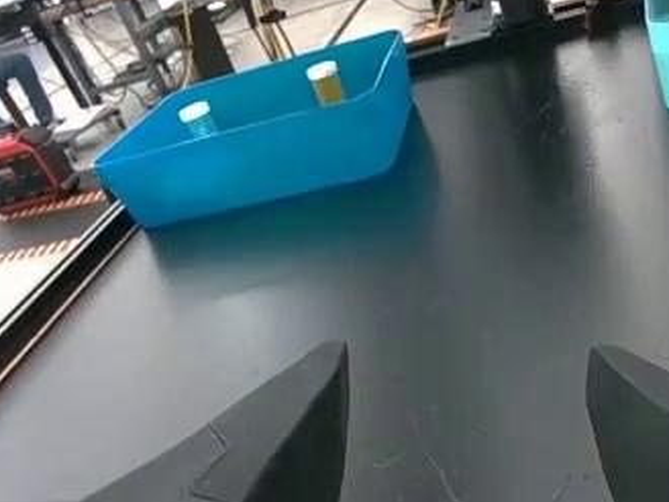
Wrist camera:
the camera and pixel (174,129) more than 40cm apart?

yes

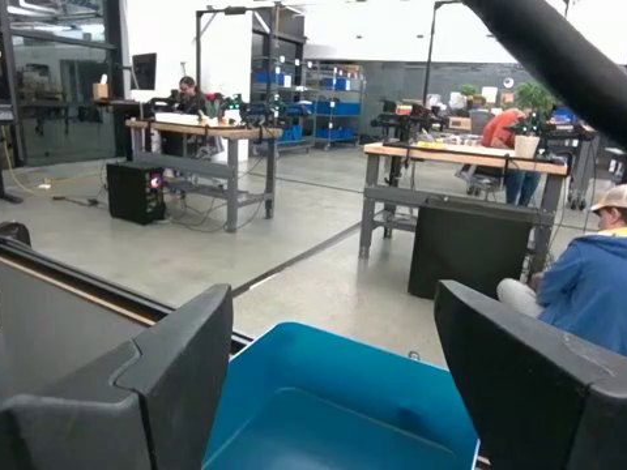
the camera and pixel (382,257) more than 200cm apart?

yes

